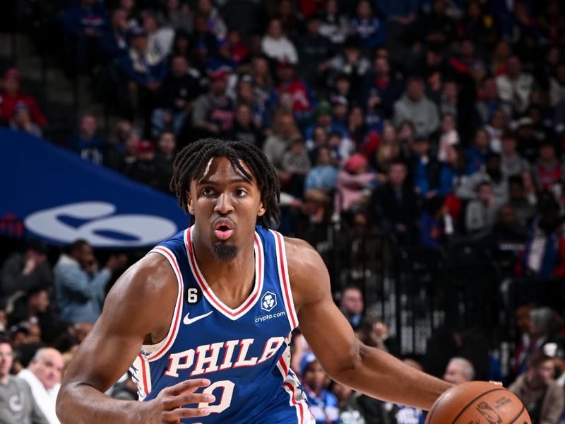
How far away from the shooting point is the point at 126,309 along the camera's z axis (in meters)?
3.68

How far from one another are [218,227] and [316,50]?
1166cm

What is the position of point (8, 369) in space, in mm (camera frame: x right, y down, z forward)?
(-1893, 1092, 7504)

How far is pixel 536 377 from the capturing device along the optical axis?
28.6 feet

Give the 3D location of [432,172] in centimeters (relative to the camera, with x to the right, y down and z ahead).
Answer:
(175, -47, 1266)

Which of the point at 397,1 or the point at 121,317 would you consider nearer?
the point at 121,317

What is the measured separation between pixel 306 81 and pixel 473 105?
7.52 feet

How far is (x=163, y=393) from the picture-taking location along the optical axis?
3238mm

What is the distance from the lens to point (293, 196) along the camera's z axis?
11.7m

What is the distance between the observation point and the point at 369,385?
14.2 feet

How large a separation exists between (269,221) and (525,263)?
24.0 ft

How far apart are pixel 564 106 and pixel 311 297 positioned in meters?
11.2

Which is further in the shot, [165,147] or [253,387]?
[165,147]

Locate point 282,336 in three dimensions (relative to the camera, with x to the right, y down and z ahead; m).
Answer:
(0.00, 0.47, 4.11)

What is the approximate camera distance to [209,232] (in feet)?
12.7

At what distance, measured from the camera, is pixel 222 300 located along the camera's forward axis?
3977 millimetres

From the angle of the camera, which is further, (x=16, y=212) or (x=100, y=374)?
(x=16, y=212)

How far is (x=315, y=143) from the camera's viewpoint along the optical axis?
12.8 meters

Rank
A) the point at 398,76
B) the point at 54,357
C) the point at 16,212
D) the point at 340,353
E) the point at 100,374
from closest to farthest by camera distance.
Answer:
the point at 100,374
the point at 340,353
the point at 54,357
the point at 16,212
the point at 398,76

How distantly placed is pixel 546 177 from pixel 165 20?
5.22m

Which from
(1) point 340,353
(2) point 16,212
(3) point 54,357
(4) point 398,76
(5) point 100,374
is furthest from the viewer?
(4) point 398,76

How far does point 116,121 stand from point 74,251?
13.2 feet

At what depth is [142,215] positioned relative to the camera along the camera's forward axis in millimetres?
10344
